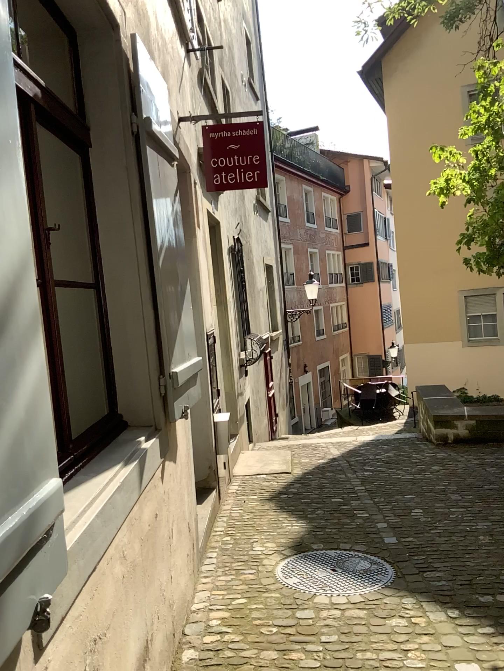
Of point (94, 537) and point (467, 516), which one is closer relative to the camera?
point (94, 537)

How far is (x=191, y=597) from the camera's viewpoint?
10.0ft

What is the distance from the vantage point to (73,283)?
257cm

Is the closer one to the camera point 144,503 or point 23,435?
point 23,435

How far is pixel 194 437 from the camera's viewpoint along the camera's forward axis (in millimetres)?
4691

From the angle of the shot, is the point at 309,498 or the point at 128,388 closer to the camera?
the point at 128,388

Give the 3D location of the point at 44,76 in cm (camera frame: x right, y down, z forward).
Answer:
(-92, -113, 245)

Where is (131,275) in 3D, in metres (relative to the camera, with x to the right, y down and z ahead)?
(-0.54, -0.26, 2.47)

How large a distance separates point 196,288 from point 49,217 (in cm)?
220

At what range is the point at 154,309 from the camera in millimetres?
2545

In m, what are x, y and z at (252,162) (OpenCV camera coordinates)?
(-0.01, -1.23, 4.02)

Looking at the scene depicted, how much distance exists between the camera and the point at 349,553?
3.60 meters

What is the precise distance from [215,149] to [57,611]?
339 centimetres

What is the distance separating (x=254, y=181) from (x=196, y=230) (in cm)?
81

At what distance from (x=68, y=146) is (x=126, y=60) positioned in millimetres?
489

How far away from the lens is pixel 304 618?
2.76 m

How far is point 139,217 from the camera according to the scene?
8.23 feet

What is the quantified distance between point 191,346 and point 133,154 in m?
2.30

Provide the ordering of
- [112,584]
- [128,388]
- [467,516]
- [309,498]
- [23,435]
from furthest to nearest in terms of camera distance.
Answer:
[309,498], [467,516], [128,388], [112,584], [23,435]

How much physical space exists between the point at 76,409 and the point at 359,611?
5.67 ft

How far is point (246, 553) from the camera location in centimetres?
365

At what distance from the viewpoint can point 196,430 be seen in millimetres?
4754

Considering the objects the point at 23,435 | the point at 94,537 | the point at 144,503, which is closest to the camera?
the point at 23,435
